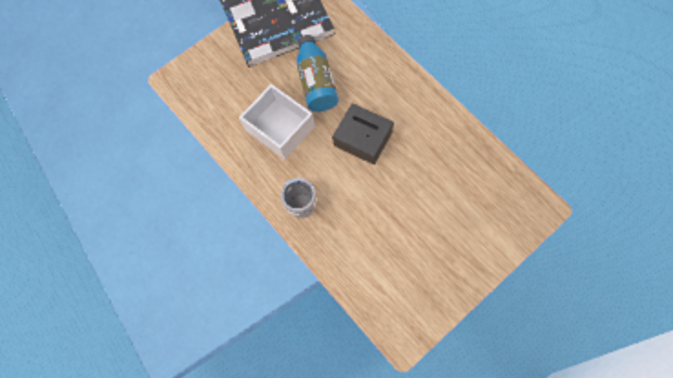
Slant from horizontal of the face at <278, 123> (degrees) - 0 deg
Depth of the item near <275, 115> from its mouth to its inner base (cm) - 4.4 centimetres
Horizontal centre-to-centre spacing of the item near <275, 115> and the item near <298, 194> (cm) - 14.5 centimetres
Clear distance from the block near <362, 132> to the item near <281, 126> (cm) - 4.6 centimetres
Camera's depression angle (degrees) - 69 deg
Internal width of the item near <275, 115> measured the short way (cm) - 7.1 centimetres
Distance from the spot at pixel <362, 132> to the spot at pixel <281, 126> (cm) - 14.4 centimetres
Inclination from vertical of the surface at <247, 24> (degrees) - 90 deg
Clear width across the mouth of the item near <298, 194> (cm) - 4.5 centimetres
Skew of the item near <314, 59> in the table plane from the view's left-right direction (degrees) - 76 deg
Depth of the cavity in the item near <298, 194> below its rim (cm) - 5.0 centimetres
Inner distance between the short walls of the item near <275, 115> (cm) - 8.2 centimetres
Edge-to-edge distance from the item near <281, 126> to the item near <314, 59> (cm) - 1.0 centimetres
